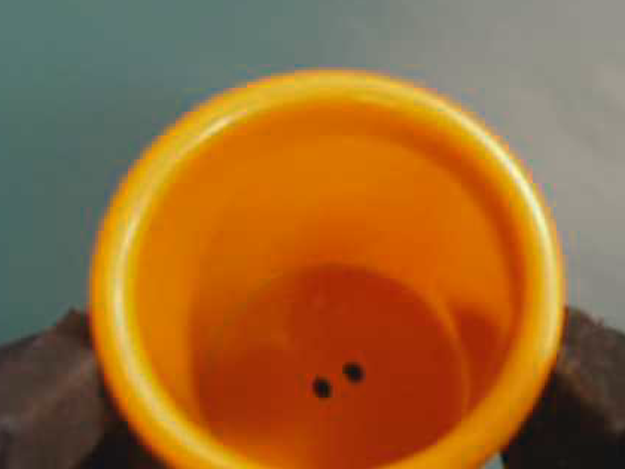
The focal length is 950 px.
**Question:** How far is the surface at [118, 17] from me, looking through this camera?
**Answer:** Its depth is about 20.2 cm.

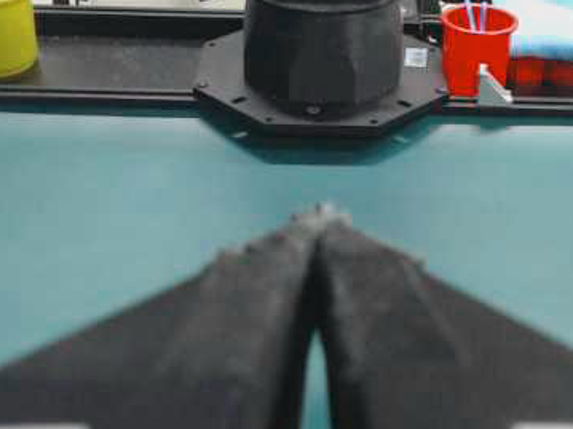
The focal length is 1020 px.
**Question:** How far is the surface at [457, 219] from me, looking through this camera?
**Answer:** Its depth is about 67.7 cm.

